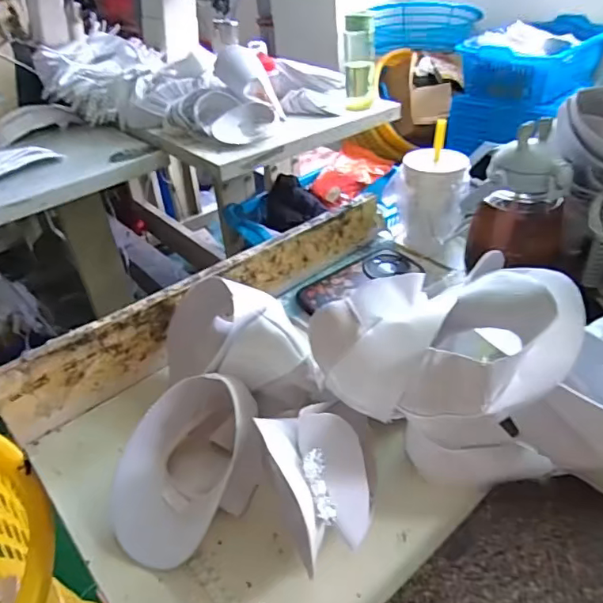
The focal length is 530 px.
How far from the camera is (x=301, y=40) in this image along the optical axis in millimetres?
2270

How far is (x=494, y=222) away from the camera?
649 mm

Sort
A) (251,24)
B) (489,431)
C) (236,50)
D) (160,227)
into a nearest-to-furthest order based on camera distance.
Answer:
(489,431), (236,50), (160,227), (251,24)

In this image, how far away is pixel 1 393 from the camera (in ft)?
1.635

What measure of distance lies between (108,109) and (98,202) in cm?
24.3

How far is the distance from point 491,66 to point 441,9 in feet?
1.103

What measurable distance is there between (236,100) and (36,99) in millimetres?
661

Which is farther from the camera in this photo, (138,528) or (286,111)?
(286,111)

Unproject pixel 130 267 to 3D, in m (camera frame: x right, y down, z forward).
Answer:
(-0.596, -0.117, 1.828)

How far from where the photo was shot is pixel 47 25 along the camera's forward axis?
2088mm

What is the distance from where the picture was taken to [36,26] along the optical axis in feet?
7.056

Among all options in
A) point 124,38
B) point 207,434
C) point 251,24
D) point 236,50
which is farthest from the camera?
point 251,24

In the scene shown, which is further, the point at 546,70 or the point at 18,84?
the point at 546,70

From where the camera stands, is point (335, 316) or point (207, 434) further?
point (207, 434)

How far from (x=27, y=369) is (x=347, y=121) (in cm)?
99.3

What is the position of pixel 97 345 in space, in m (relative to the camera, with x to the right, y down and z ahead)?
(-0.211, 0.046, 0.545)

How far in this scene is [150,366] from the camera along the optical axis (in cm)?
60.0

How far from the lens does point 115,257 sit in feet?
4.888

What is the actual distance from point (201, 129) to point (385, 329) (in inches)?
35.66

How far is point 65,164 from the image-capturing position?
4.154ft

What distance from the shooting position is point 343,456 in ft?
1.376

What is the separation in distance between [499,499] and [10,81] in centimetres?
150.3

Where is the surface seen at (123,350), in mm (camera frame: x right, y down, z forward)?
(-193, 53, 570)
